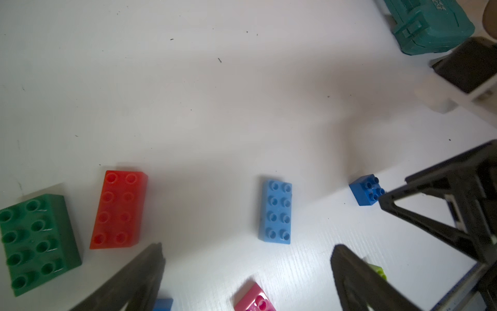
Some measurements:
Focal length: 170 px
- What left-right shift would put the TCP in line with the dark green brick at (45, 235)? In centimetres, please.
- 16.4 centimeters left.
- How far should the hand move laterally to line up with the blue brick at (275, 232)? In centimetres, please.
- 3.0 centimeters right.
- What's the z-distance of the dark green brick at (45, 235) from the camera? In centimetres, please.
- 14.1 centimeters.
